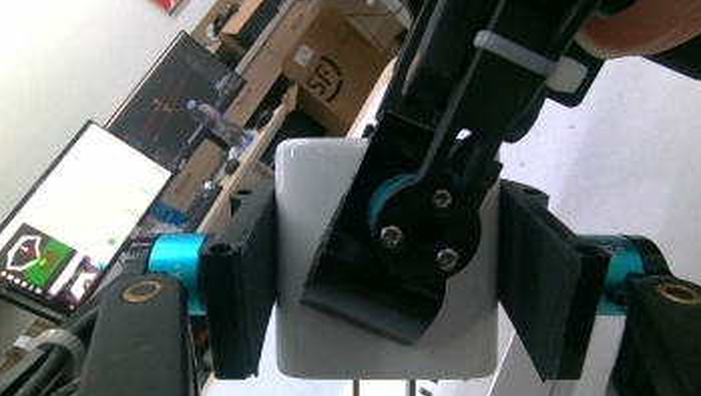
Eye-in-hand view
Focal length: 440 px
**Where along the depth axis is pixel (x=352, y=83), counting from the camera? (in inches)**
around 104 inches

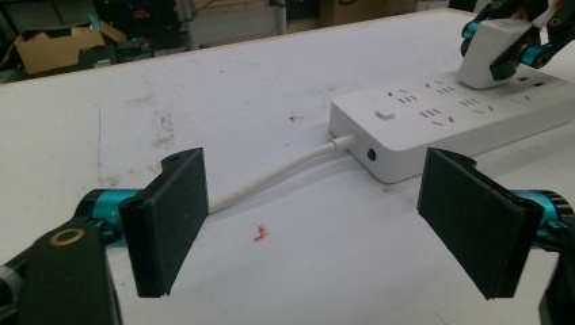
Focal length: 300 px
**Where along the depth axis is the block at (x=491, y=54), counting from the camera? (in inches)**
around 9 inches

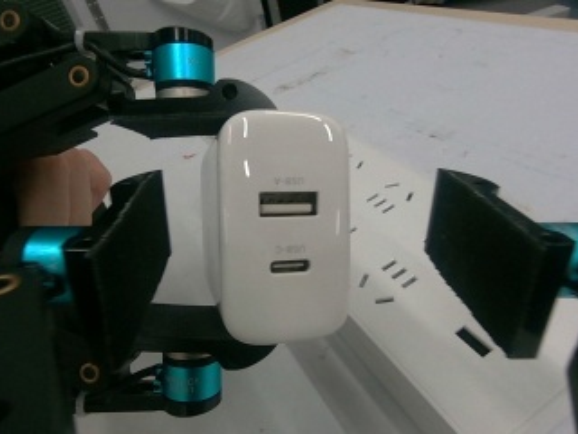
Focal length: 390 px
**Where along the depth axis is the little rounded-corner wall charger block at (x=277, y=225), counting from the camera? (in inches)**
around 3 inches

